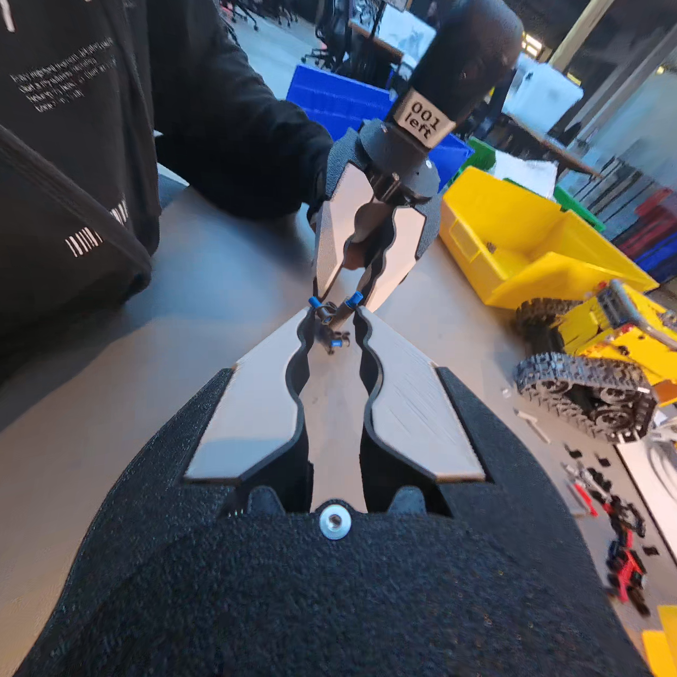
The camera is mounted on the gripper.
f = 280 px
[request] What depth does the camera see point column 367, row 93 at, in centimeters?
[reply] It's roughly 53 cm from the lens.
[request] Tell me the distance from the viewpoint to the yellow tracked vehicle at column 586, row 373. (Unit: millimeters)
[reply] 285 mm or so.
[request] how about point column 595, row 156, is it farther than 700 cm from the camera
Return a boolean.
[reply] False
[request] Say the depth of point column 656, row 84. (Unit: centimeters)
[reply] Around 379 cm.
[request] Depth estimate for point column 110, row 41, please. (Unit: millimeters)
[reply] It's about 142 mm away.
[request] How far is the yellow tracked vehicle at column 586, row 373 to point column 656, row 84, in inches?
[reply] Best guess: 249 in.
